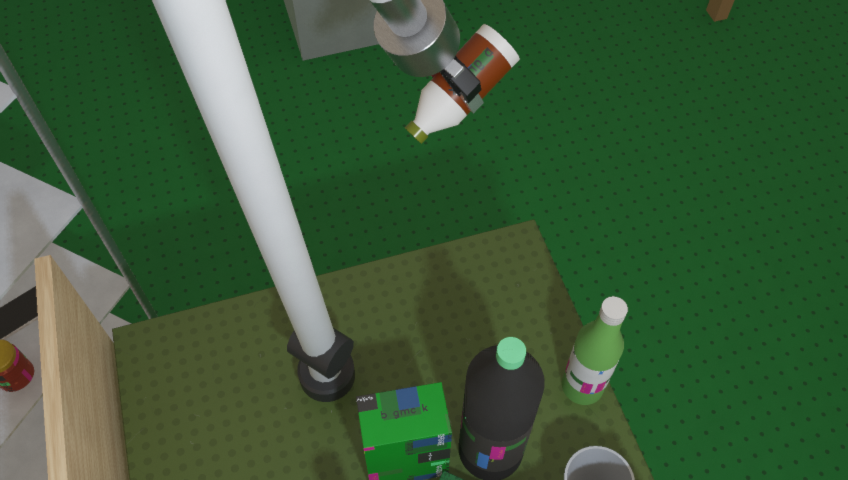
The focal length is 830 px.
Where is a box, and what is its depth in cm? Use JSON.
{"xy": [405, 433], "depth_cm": 96.2}
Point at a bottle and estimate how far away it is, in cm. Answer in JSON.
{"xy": [499, 409], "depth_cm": 89.7}
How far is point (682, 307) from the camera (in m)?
2.026
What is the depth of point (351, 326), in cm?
122.1
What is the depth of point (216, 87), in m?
0.604
